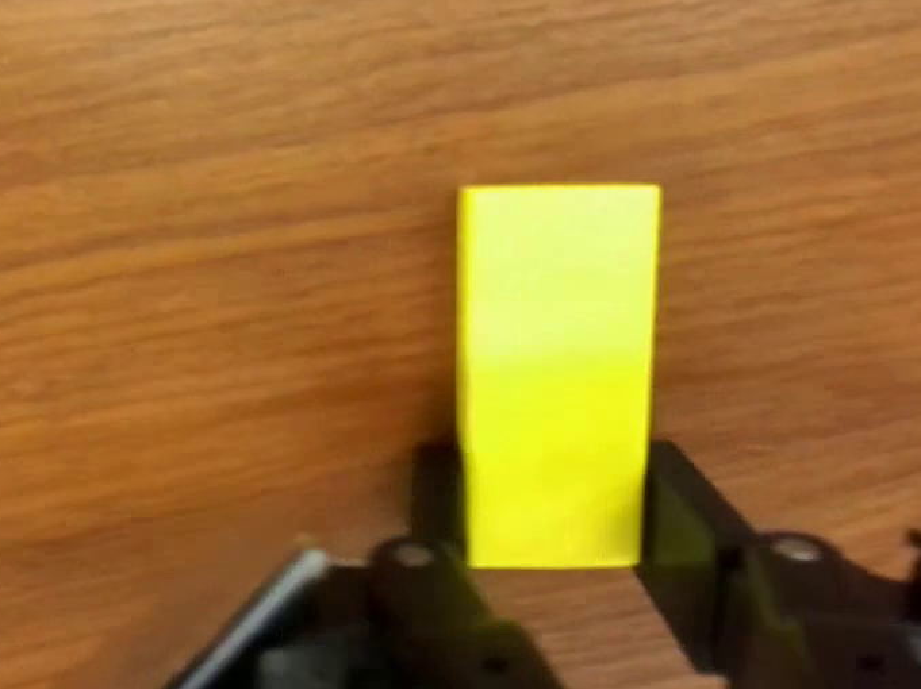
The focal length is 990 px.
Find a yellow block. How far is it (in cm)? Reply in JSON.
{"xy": [556, 241], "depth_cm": 14.6}
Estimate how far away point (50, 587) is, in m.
0.171
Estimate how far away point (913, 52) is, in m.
0.155
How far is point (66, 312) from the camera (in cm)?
16.2
